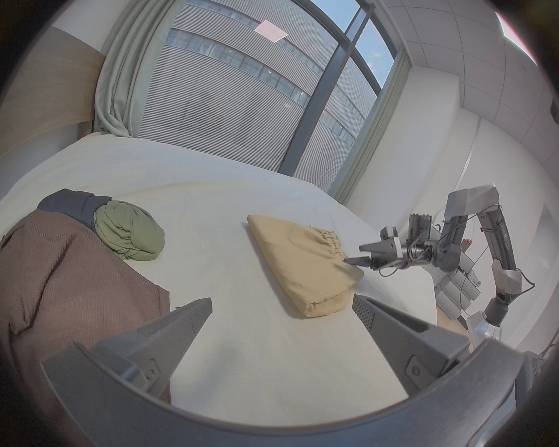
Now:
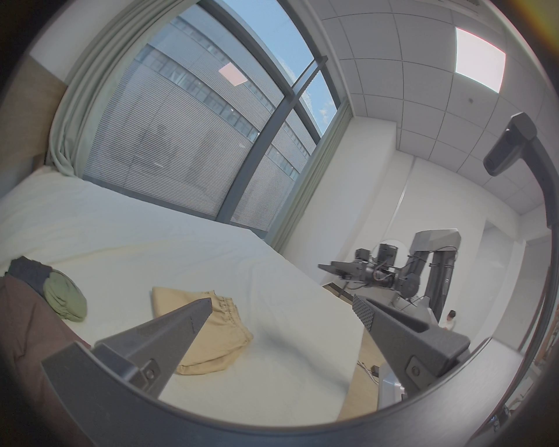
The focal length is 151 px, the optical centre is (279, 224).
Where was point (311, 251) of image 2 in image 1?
[372, 210]
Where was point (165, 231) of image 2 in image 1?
[239, 175]
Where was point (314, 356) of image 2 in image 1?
[408, 304]
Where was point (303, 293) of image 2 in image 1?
hidden
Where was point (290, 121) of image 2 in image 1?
[348, 69]
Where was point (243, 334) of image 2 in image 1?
[357, 268]
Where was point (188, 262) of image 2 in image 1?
[272, 201]
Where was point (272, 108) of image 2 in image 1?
[328, 56]
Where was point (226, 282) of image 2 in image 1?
[313, 222]
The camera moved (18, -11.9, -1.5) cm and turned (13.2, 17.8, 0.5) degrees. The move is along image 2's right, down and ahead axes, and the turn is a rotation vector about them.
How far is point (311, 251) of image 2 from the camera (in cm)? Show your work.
In image 1: (372, 210)
Lens distortion: too large to triangulate
Estimated depth ≈ 214.6 cm
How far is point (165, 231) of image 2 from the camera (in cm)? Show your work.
In image 1: (239, 175)
Lens distortion: too large to triangulate
Estimated depth ≈ 68.9 cm
